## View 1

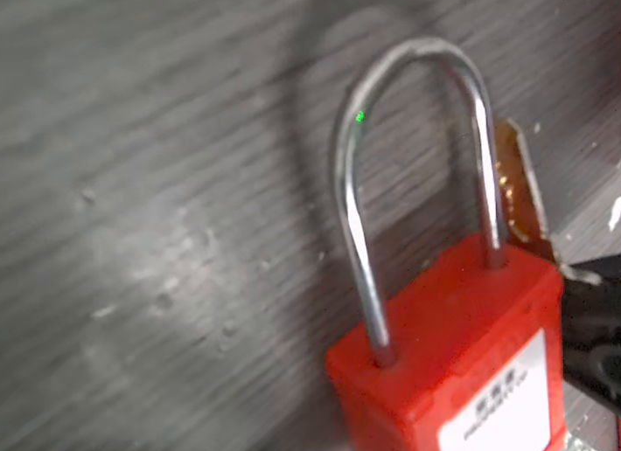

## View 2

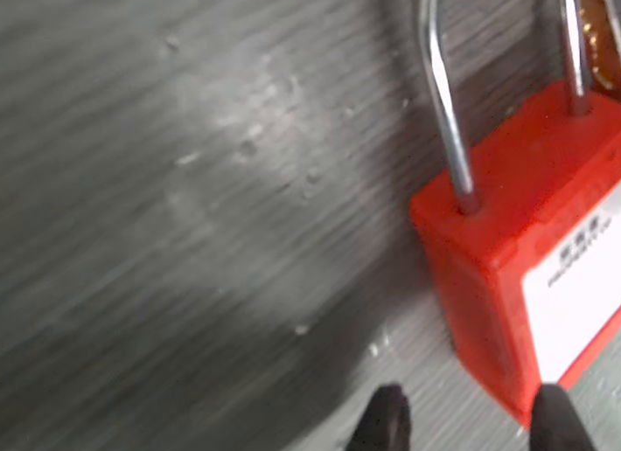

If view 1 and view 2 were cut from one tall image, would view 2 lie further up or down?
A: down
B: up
A: down
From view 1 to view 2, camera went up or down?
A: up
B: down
B: down
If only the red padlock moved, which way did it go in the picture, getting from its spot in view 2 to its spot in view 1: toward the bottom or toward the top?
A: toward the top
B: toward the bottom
B: toward the bottom
